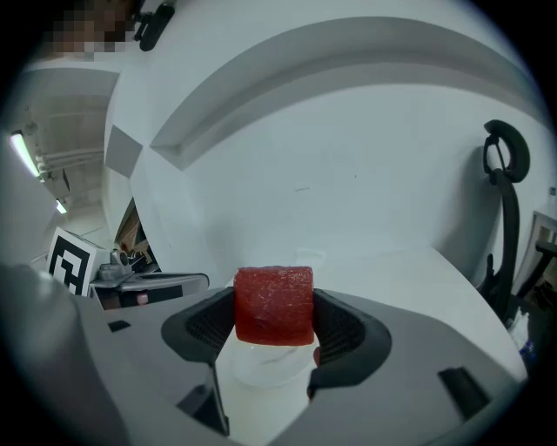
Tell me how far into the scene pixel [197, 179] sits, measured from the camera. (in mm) around 568 millimetres
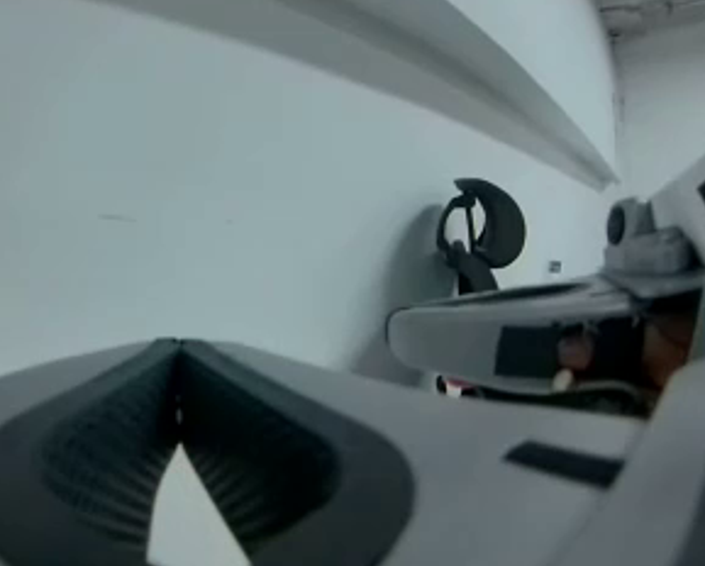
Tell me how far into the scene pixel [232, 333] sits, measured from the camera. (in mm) around 578 millimetres
